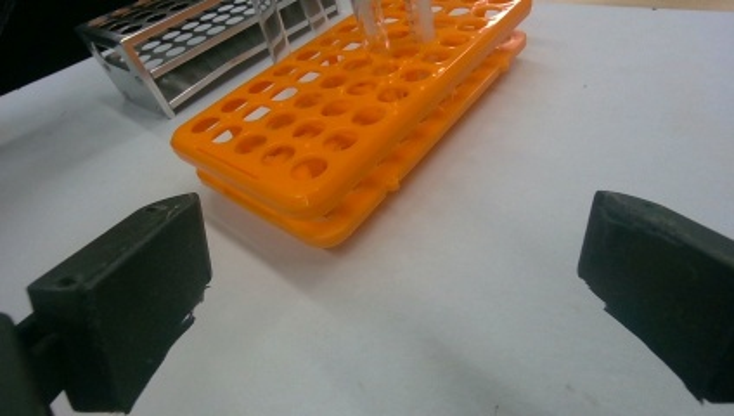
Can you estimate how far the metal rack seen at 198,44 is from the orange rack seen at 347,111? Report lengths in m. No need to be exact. ~0.22 m
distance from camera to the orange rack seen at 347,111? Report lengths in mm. It's 200 mm away.
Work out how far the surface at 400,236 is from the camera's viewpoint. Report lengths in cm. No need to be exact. 20 cm, roughly.
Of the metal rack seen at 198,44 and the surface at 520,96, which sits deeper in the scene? The metal rack seen at 198,44 is deeper.
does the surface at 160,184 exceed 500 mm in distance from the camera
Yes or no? No
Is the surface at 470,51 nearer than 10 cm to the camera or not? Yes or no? No
